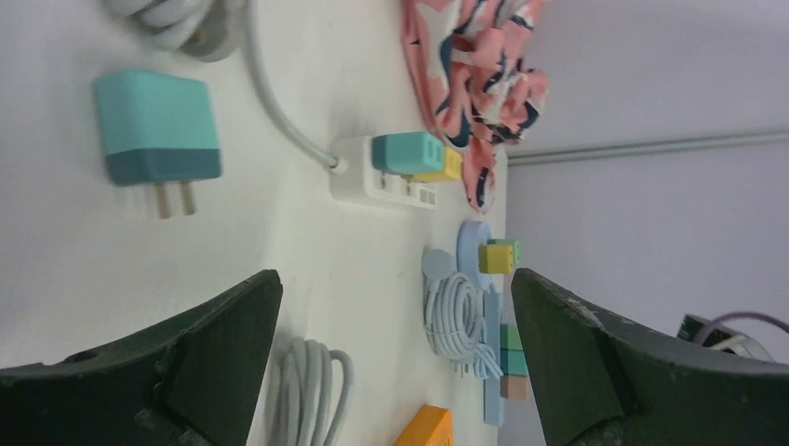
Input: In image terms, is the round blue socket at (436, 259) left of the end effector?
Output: no
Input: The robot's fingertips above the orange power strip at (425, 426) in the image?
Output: Yes.
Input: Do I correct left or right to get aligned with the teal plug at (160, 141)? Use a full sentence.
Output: For alignment with the teal plug at (160, 141), the direction of travel is left.
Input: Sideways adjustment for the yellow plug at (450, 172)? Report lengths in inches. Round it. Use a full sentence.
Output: Seen from the wrist camera, the yellow plug at (450, 172) is offset from the fingertips by 2 in to the right.
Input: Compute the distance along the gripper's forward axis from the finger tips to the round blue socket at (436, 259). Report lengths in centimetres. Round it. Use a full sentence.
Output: In the gripper's forward direction, the gap from the tips to the round blue socket at (436, 259) measures 19 cm.
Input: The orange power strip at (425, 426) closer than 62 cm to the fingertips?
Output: yes
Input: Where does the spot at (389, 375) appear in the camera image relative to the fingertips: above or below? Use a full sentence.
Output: The spot at (389, 375) appears below the fingertips in the camera image.
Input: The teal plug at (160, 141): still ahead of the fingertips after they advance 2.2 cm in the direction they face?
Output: yes
